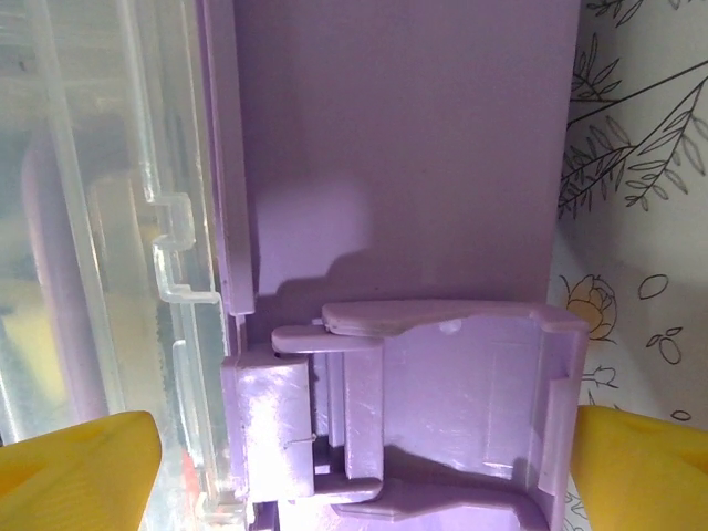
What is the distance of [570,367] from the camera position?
78mm

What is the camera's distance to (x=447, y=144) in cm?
8.3

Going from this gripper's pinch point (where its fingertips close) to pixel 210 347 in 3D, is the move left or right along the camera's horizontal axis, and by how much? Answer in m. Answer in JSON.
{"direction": "left", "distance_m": 0.031}

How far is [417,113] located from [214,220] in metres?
0.043

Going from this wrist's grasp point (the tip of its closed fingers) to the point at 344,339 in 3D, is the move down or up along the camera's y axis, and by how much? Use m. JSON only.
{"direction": "up", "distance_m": 0.022}

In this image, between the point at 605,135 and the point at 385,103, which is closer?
the point at 385,103

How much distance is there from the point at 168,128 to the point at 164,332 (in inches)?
1.69

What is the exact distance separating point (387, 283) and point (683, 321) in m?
0.061

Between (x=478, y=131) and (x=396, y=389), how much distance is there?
54mm

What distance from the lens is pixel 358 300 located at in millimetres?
89

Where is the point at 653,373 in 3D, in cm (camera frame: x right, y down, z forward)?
(6.6, 2.4, 9.5)

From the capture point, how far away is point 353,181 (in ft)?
0.274

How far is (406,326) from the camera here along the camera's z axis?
3.07 inches

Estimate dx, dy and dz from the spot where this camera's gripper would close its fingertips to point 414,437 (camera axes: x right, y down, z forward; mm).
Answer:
(11, 1, -2)

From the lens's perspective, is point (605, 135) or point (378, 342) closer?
point (378, 342)

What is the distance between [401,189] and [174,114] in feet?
0.141

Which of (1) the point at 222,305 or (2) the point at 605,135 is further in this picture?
(2) the point at 605,135

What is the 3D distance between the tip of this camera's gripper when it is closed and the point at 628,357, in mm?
65

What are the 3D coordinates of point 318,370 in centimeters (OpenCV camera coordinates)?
(-0.8, 2.0, 8.3)

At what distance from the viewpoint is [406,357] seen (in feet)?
0.284

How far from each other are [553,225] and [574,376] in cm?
3.0

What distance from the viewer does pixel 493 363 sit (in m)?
0.086

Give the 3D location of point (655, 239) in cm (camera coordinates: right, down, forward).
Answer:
(6.4, -0.6, 9.2)

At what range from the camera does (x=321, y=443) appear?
0.087m

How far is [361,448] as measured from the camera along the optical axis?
8.4cm
